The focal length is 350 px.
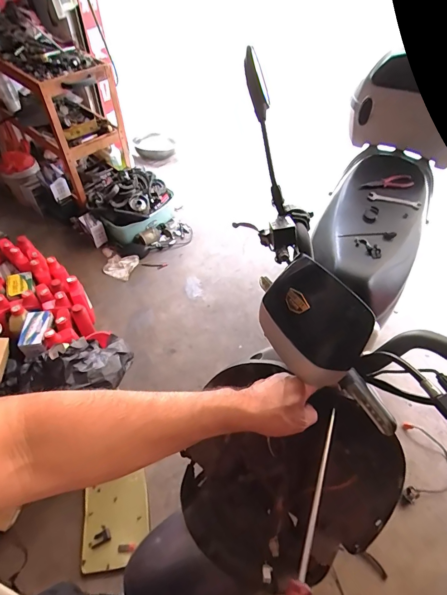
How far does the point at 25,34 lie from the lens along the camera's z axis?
1.590m

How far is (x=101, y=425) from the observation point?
0.312 metres

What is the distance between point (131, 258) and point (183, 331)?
552 mm

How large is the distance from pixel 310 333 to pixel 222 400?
0.162m

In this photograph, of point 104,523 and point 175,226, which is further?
point 175,226

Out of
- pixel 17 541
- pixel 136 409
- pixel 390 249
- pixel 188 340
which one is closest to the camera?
pixel 136 409

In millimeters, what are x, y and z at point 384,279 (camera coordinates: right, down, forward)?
(437, -49, 959)

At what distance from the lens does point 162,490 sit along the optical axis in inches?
49.31

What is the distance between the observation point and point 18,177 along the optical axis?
6.396 feet

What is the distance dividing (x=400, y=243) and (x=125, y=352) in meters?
0.943

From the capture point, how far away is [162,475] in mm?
1272

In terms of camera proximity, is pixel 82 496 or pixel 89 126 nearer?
pixel 82 496

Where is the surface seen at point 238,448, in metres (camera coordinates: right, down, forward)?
(0.028, 0.277, 0.648)

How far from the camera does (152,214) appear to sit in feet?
6.491

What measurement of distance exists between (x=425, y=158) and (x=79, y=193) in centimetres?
165.5

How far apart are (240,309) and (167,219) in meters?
0.758

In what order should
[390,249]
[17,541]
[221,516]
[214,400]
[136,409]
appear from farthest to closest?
[17,541], [390,249], [221,516], [214,400], [136,409]

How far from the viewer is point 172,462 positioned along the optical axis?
1284 millimetres

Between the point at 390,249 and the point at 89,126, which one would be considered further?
the point at 89,126

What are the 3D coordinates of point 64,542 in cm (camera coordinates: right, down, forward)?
(-51.6, 79.7, 114.6)

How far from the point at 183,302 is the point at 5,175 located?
124.3 cm

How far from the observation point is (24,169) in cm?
194.9

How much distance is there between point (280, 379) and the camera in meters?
0.454
